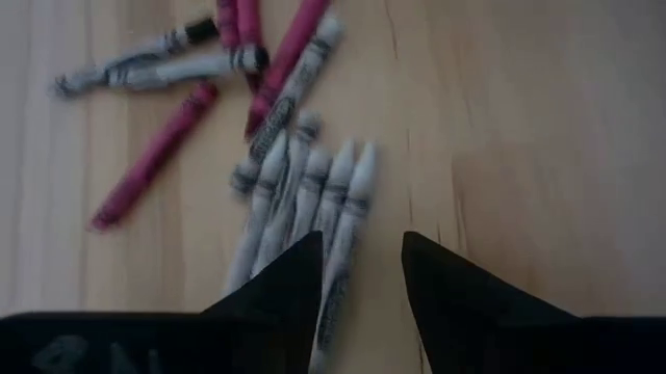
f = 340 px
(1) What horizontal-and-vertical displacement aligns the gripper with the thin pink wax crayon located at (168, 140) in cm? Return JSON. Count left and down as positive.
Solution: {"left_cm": 8.1, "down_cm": -2.6}
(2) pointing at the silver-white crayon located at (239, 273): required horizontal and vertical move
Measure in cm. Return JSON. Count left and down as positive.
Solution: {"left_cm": 4.6, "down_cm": 1.7}
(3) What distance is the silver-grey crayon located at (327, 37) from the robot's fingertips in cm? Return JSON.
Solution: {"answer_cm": 8.3}
